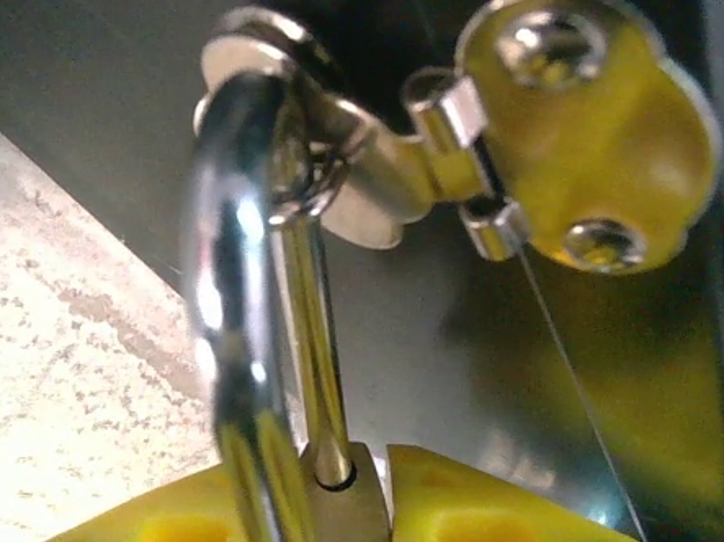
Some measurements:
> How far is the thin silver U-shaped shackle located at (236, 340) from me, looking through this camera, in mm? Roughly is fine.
48
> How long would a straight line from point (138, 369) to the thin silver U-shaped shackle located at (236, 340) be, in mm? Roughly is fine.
83
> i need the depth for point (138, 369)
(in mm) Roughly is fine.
123
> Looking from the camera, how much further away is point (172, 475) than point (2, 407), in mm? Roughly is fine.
31
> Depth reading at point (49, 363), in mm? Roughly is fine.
108
